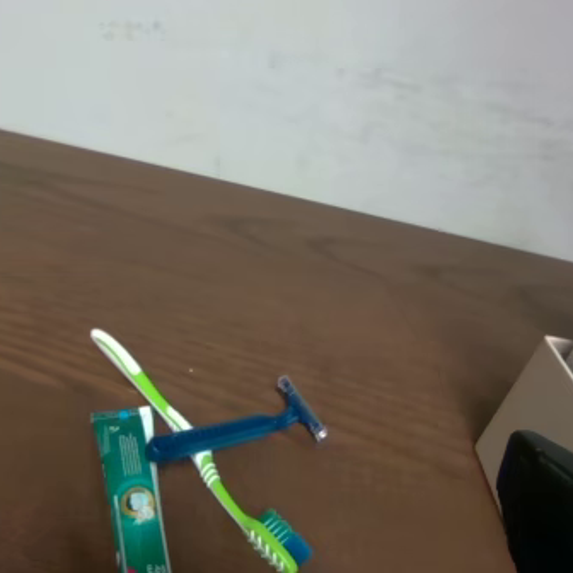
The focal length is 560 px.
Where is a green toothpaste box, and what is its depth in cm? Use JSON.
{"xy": [123, 428], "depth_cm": 29.2}
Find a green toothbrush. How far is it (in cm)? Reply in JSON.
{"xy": [266, 531], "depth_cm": 26.0}
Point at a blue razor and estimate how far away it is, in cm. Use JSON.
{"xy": [176, 445], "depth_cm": 28.5}
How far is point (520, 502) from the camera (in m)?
0.088
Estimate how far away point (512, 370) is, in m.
0.423
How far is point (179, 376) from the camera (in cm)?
35.1
